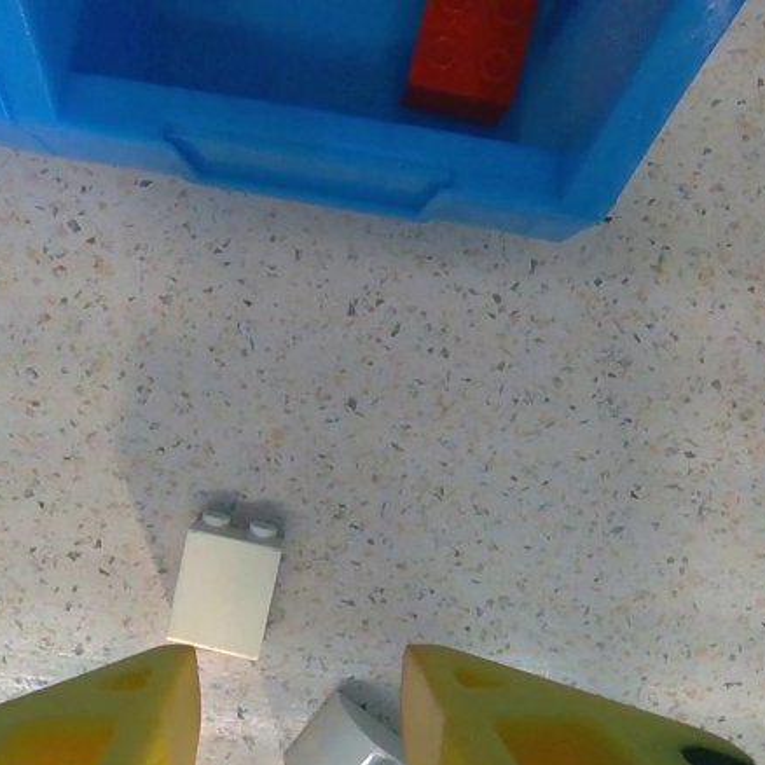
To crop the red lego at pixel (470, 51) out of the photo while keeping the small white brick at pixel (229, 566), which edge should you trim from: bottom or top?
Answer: top
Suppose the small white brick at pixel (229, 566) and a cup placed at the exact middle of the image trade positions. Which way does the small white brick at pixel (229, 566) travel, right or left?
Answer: right
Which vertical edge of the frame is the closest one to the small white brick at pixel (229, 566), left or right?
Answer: left
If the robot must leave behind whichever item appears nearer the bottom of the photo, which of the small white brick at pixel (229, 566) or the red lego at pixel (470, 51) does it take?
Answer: the red lego
